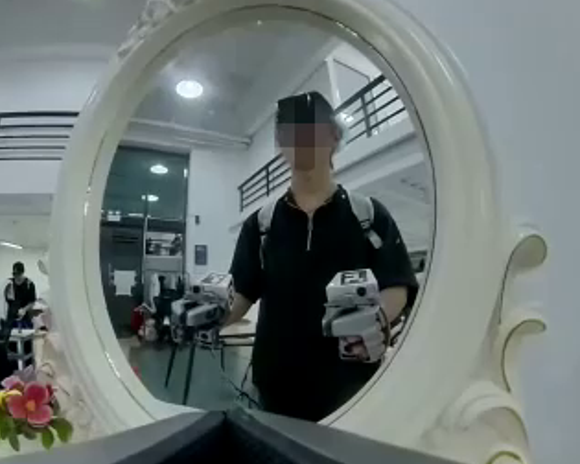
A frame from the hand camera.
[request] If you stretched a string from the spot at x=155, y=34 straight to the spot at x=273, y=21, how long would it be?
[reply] 17.6 cm.
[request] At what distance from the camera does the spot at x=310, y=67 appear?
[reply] 452.5 cm.
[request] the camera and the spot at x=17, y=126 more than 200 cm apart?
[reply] Yep.
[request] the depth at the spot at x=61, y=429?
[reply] 23.2 cm.
